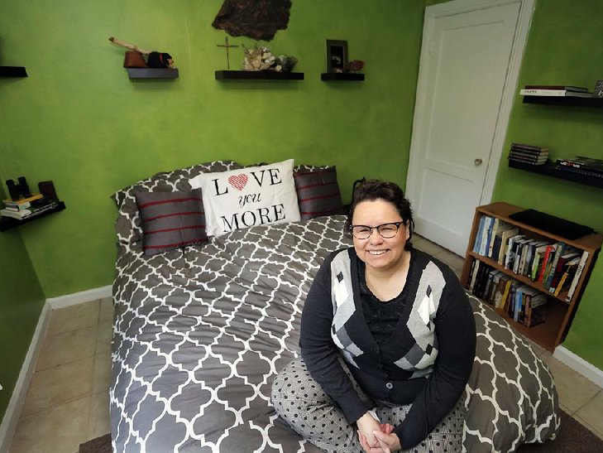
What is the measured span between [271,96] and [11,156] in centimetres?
165

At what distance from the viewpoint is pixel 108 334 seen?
214 cm

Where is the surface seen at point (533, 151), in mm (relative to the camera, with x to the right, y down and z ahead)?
(1437, -462, 2124)

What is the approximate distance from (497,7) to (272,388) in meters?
2.71

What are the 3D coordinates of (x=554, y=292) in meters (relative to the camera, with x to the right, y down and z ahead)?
(1.42, 0.37, 1.92)

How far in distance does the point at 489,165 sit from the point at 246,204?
1812mm

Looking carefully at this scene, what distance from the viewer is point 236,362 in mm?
1270

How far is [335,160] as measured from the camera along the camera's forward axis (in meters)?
2.95

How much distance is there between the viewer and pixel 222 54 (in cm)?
230

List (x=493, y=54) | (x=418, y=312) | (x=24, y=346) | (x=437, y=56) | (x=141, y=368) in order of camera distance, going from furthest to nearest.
(x=437, y=56) → (x=493, y=54) → (x=24, y=346) → (x=141, y=368) → (x=418, y=312)

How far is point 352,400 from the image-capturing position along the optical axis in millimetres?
1034

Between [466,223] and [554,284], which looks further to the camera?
[466,223]

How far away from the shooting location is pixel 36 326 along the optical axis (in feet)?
6.88

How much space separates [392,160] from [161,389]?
8.93 feet

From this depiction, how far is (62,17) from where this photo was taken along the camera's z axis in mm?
1900

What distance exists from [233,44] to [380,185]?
1853 mm

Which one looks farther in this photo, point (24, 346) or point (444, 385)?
point (24, 346)

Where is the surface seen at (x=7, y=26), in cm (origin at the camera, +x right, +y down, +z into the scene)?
(-155, -106, 183)

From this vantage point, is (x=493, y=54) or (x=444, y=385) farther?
(x=493, y=54)

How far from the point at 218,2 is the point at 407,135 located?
1.92m

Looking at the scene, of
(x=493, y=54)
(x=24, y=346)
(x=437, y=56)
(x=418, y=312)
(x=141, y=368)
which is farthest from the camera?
(x=437, y=56)

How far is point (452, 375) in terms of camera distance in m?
0.98

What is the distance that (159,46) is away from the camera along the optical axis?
2136 mm
